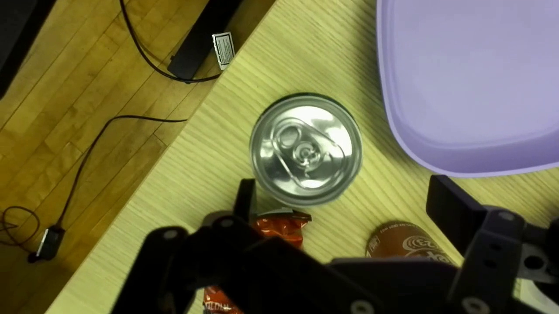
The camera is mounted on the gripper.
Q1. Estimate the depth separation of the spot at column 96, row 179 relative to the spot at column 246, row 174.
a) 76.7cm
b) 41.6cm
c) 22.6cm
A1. a

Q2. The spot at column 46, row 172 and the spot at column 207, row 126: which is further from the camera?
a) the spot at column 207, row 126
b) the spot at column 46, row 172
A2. b

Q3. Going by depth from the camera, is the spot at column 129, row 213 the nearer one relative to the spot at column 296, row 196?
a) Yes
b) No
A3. b

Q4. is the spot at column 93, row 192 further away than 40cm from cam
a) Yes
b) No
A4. a

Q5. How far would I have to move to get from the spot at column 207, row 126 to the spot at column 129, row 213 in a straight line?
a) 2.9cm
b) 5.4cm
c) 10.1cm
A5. c

